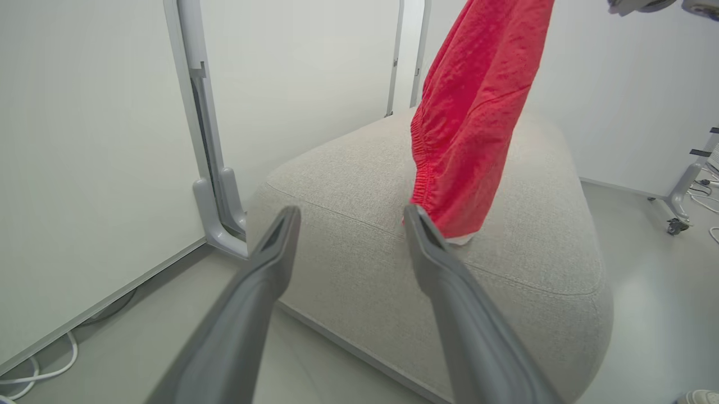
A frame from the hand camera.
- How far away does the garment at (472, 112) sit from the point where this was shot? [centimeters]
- Close to 24cm.
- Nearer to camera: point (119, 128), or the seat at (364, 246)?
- The seat at (364, 246) is in front.
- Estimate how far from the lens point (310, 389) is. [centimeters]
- That's 50cm.
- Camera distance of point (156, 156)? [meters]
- Roughly 0.56m from the viewpoint.
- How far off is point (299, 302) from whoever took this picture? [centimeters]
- Estimated at 49cm.
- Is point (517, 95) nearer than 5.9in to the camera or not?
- no
